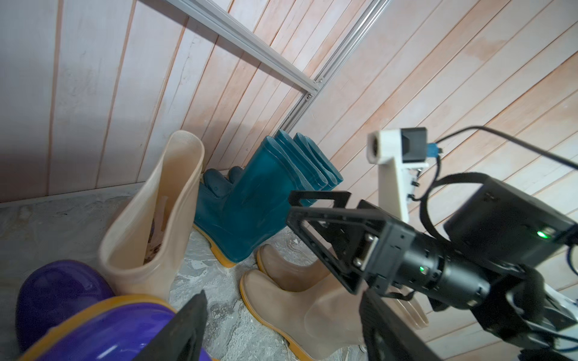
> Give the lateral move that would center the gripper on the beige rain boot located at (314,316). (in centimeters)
6.0cm to the right, roughly.
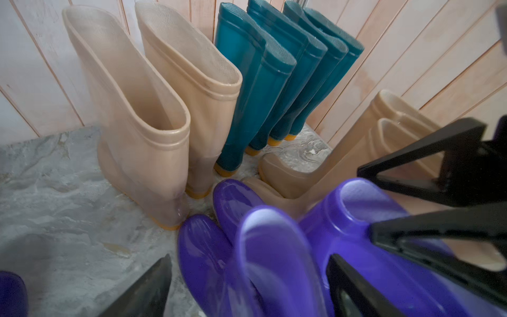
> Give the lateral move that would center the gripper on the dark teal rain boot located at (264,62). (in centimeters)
2.1cm to the right, roughly.
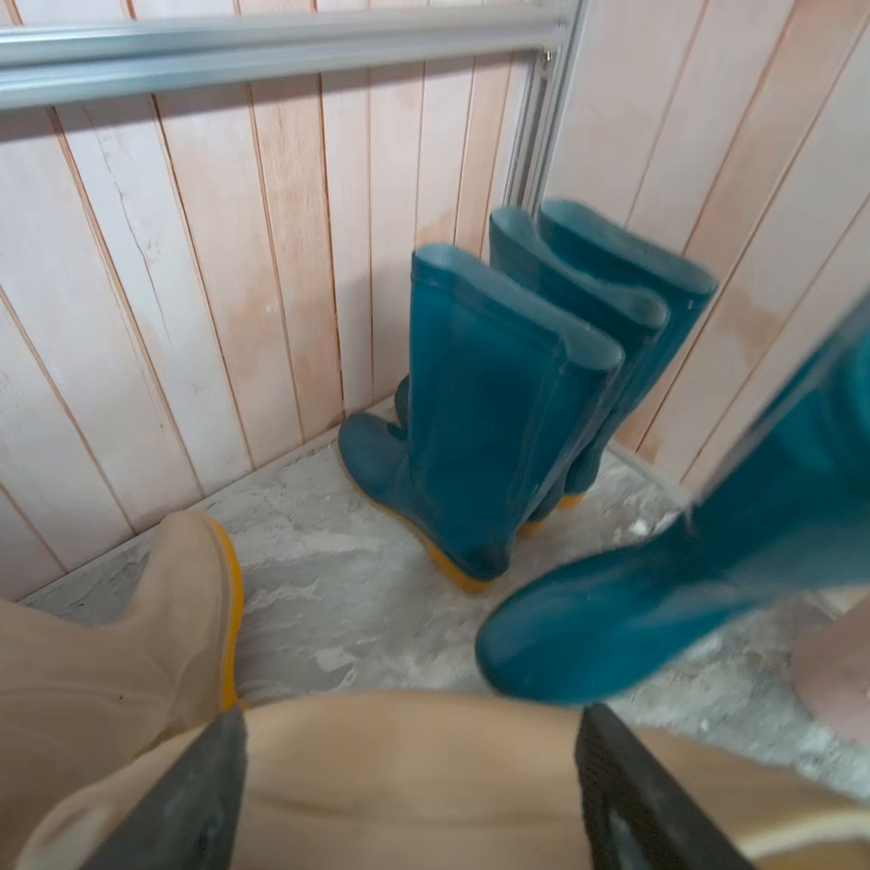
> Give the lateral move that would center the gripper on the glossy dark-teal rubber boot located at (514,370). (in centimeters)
6.8cm to the right, roughly.
